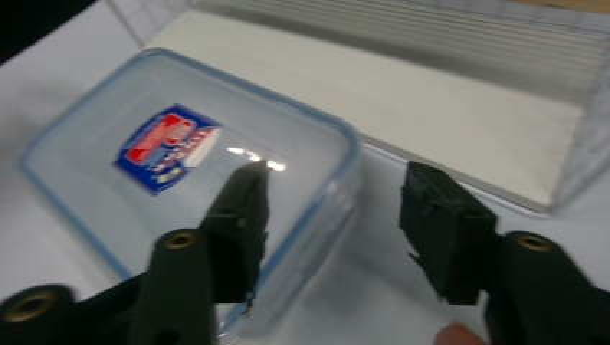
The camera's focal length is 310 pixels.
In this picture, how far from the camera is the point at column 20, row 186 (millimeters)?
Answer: Approximately 280 mm.
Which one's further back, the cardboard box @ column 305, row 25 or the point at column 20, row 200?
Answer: I can't spot any cardboard box.
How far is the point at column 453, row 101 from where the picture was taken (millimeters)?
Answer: The point at column 453, row 101 sits about 221 mm away.
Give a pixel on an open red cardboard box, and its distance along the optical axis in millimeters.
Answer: I'd need a view that shows the open red cardboard box, and this one doesn't.
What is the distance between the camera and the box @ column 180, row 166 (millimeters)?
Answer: The depth is 162 mm.
